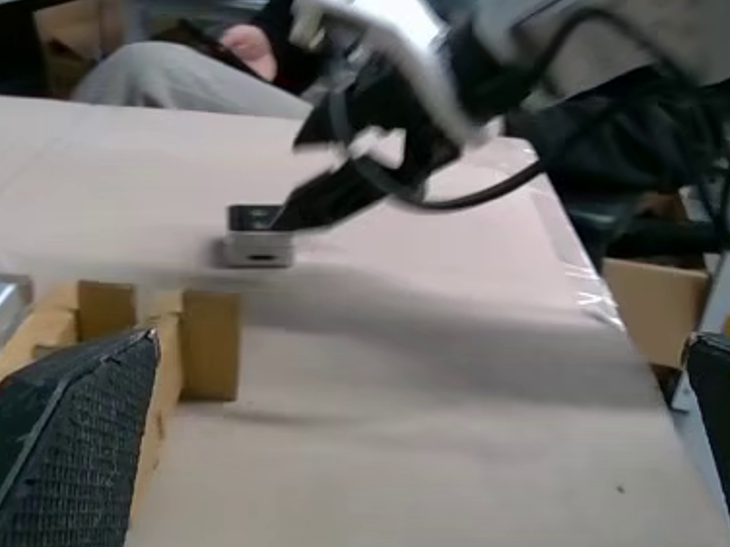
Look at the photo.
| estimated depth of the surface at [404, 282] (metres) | 0.435 |
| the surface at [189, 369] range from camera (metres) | 0.320 |
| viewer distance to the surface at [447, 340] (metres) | 0.385 |
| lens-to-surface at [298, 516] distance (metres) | 0.272 |
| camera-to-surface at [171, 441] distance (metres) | 0.302 |
